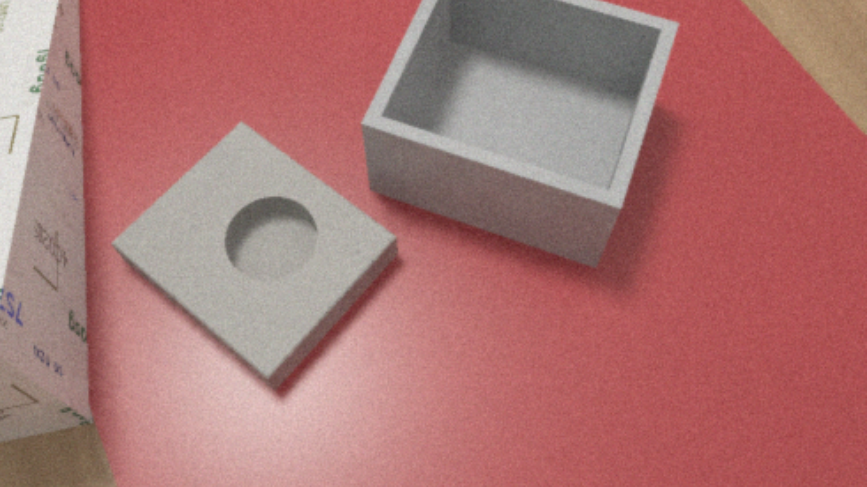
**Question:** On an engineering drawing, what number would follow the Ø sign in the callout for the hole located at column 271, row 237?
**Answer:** Approx. 2.6 centimetres

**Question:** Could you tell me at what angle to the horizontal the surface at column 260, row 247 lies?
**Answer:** Approx. 0°

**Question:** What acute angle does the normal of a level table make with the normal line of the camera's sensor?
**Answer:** Approx. 25°

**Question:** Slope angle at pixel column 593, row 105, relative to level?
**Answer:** Approx. 0°

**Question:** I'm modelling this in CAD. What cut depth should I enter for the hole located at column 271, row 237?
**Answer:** Approx. 1.0 centimetres

